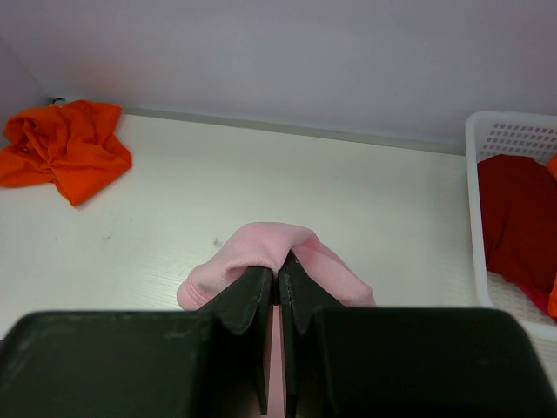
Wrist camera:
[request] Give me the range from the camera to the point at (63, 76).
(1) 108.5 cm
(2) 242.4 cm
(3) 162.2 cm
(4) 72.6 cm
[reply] 4
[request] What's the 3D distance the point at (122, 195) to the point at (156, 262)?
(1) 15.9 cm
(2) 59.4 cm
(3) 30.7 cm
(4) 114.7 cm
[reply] 1
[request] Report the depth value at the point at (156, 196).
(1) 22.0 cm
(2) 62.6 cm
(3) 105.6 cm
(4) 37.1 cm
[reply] 2
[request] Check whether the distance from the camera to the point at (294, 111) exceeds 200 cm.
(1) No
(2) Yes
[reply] 1
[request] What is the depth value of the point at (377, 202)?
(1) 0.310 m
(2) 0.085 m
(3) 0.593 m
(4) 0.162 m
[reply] 3
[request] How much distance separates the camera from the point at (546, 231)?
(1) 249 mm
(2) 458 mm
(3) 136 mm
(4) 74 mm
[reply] 2
